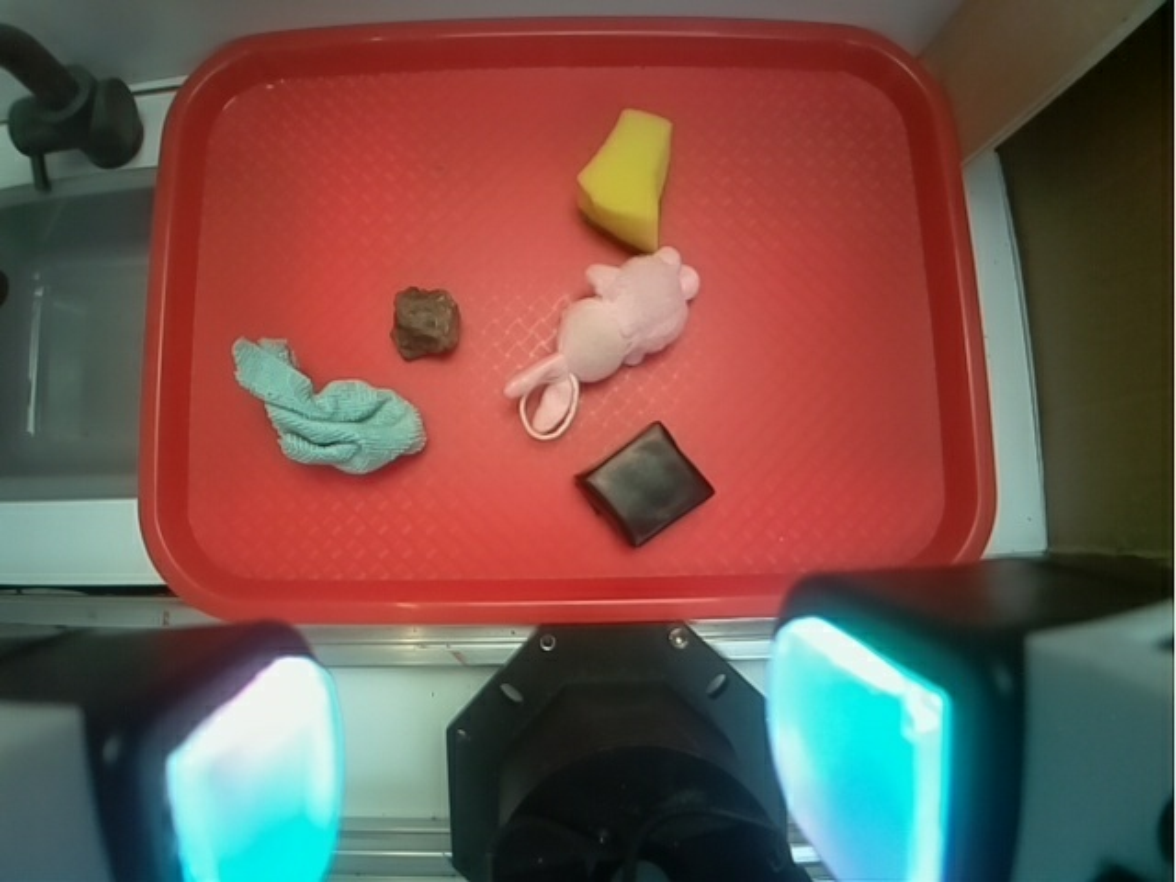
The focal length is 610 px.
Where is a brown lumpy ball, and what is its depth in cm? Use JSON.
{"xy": [425, 320], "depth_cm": 26.8}
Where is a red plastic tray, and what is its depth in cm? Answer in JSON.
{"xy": [550, 568], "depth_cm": 28.7}
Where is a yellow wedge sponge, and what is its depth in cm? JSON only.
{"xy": [629, 179], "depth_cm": 26.9}
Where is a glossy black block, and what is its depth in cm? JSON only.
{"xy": [645, 482], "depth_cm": 27.1}
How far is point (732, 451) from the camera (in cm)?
29.0
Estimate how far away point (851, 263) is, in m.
0.299
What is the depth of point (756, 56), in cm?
30.3
